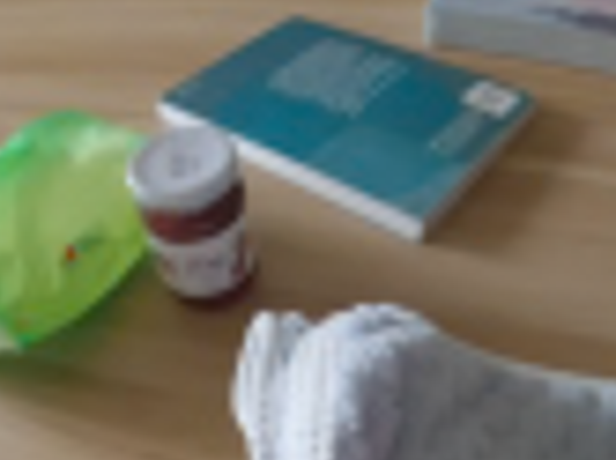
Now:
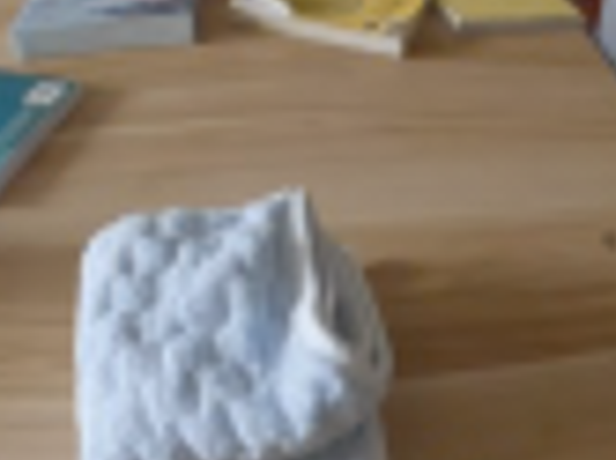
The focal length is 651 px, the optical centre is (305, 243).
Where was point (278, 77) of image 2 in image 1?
out of view
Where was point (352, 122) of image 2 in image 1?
out of view
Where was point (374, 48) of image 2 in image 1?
out of view
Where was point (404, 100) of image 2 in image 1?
out of view
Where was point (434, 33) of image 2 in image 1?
out of view
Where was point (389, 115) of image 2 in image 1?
out of view
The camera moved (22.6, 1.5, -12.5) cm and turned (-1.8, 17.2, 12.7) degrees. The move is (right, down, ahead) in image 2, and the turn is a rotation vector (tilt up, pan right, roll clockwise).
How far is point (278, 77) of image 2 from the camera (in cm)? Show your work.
Same point in image 1: out of view, so can't triangulate
Depth by eye ≈ 63.9 cm
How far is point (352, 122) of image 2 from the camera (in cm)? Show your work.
Same point in image 1: out of view, so can't triangulate
Depth by eye ≈ 58.9 cm
